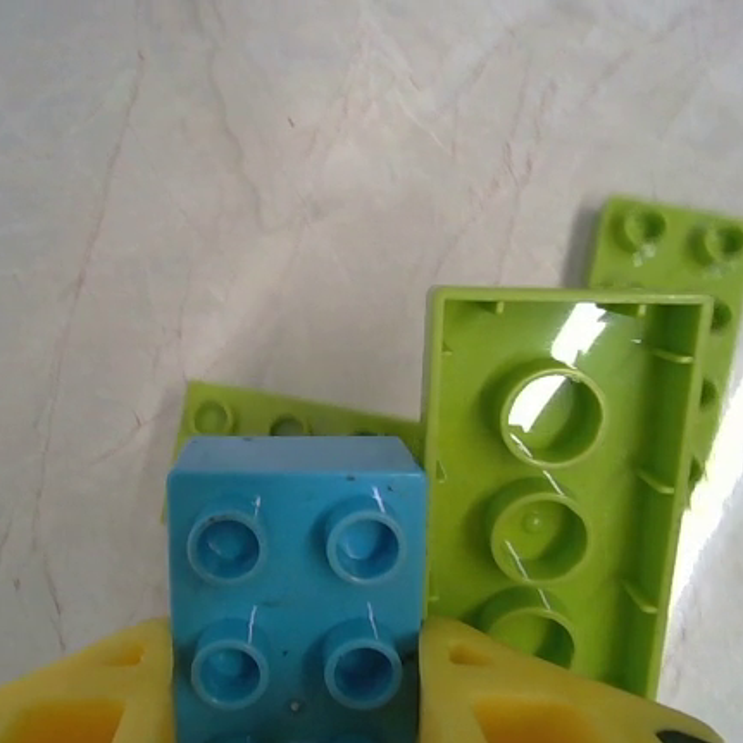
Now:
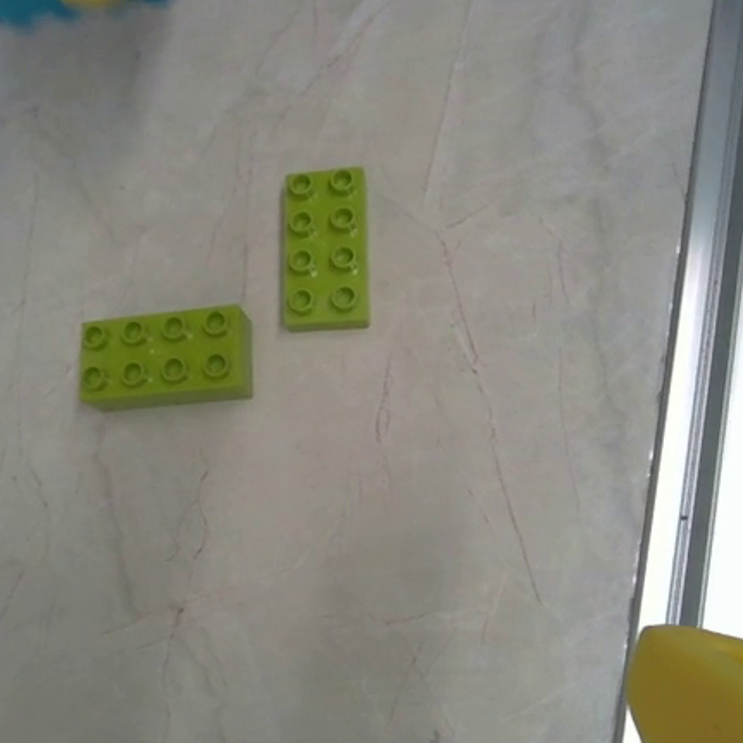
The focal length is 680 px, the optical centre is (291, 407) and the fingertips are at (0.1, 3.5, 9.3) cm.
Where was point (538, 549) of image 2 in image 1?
out of view
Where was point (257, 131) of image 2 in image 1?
[558, 87]
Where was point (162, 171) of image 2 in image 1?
[372, 111]
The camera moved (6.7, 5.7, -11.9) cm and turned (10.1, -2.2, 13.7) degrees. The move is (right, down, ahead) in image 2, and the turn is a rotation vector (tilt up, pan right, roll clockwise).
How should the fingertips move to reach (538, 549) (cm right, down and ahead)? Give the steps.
Same point in image 1: out of view, so can't triangulate
Depth ≈ 22.8 cm
Right of the camera = (x - centre x) · depth / focal length = (538 - 291) · 22.8 / 680 = 8.3 cm
Down from the camera = (y - centre y) · depth / focal length = (549 - 407) · 22.8 / 680 = 4.8 cm
From the fingertips = (right, down, depth) - fingertips = (8.3, 4.8, 22.8) - (0.1, 3.5, 9.3) = (8.2, 1.3, 13.5) cm
Between the fingers? no
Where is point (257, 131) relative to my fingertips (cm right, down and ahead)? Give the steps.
Same point in image 1: (558, 87)
Lens distortion: small
Without the rotation = (558, 87) rotated by (-10.1, 2.2, -13.7) degrees = (503, 167)
Shift in x = 503 - 257 = 246 px
Pixels from centre = 503 - 291 = 212 px
Depth = (focal length · move right - pixels from centre · move ahead) / shift = (680 · 6.7 - 212 · (-11.9)) / 246 = (4556 - (-2522.8)) / 246 = 7078.8 / 246 = 28.8 cm
Right of the camera = (x - centre x) · depth / focal length = (257 - 291) · 28.8 / 680 = -1.4 cm
Down from the camera = (y - centre y) · depth / focal length = (131 - 407) · 28.8 / 680 = -11.7 cm
From the fingertips = (right, down, depth) - fingertips = (-1.4, -11.7, 28.8) - (0.1, 3.5, 9.3) = (-1.5, -15.2, 19.5) cm
Between the fingers? no
